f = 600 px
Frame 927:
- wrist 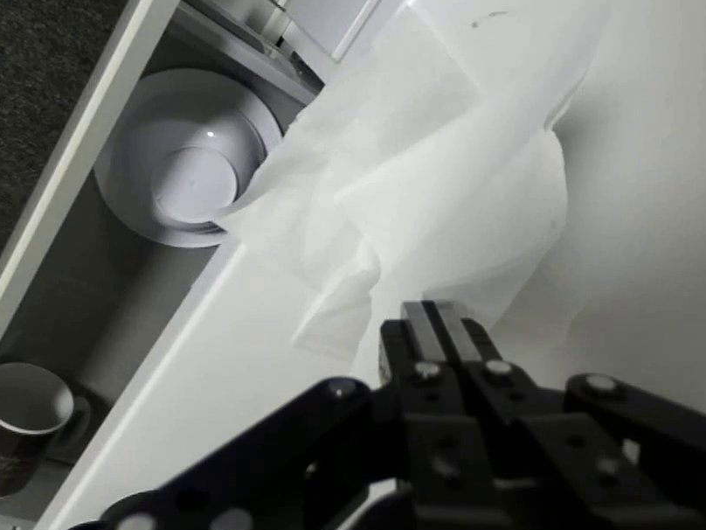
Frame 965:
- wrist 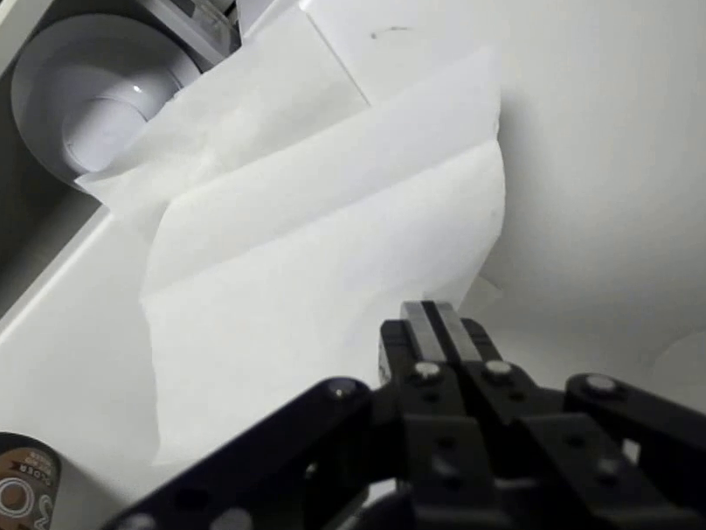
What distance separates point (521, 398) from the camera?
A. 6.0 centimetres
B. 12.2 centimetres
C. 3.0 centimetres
B
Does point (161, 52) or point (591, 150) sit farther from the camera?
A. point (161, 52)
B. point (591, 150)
A
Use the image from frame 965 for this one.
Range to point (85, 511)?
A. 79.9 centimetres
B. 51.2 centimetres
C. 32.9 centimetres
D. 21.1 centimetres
B
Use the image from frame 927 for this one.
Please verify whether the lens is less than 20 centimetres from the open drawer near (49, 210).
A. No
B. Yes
A
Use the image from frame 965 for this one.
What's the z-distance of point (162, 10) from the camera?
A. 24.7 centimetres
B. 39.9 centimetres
B
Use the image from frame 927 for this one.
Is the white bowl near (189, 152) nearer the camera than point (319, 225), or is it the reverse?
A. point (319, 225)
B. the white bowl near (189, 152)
A
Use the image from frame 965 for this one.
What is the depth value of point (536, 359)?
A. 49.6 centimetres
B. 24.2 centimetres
A
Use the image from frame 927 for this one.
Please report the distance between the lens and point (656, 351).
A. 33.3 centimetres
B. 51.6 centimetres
B
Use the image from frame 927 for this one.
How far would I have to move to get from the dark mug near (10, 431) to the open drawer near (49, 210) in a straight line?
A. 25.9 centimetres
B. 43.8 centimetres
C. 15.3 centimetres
A
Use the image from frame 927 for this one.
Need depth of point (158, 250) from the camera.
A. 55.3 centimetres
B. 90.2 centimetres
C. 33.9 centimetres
A
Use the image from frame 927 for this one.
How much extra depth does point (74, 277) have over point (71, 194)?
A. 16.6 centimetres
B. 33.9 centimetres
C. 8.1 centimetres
A
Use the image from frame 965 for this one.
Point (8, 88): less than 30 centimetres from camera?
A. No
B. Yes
A
